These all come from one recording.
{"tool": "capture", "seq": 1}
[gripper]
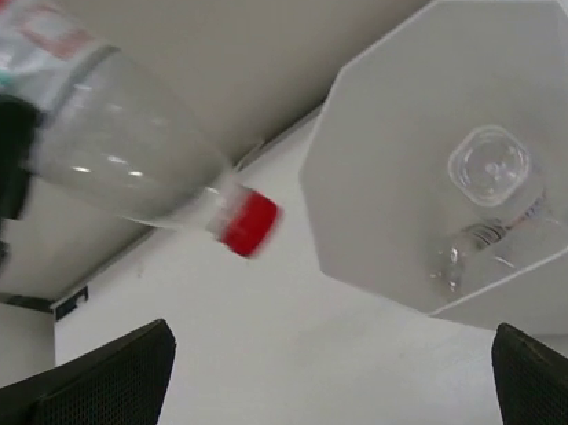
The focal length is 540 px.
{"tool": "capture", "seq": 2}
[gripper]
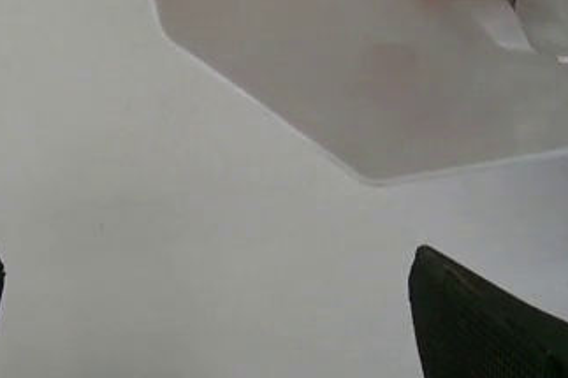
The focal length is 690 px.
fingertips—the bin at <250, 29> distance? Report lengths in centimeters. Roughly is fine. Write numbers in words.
twelve centimetres
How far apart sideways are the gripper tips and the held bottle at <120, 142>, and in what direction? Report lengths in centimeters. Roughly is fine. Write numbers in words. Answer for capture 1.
nine centimetres to the left
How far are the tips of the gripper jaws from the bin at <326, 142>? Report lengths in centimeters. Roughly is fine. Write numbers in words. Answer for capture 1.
twenty-nine centimetres
